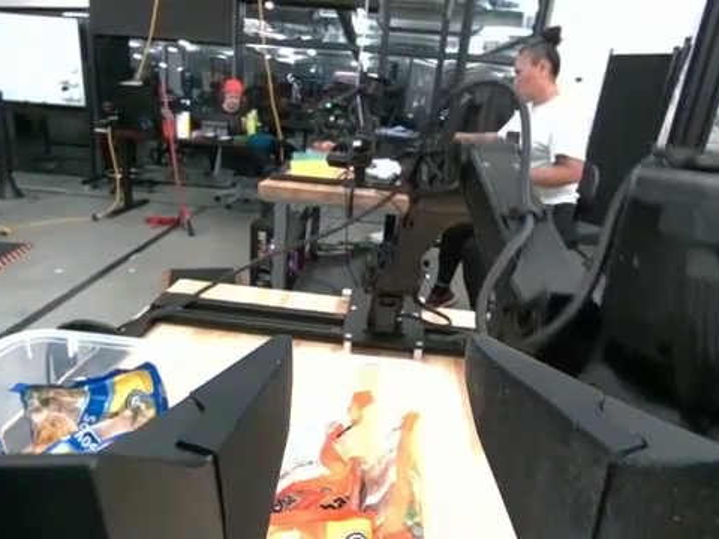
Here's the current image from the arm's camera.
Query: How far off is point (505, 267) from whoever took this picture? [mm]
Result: Point (505, 267) sits about 327 mm away.
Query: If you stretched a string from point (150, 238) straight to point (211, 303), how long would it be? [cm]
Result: About 333.3 cm apart.
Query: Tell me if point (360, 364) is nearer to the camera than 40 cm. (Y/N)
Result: N.
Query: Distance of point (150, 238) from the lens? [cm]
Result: Close to 385.0 cm.
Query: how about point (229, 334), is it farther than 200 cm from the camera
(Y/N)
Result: N.
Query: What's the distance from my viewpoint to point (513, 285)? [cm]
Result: Maybe 31.0 cm.
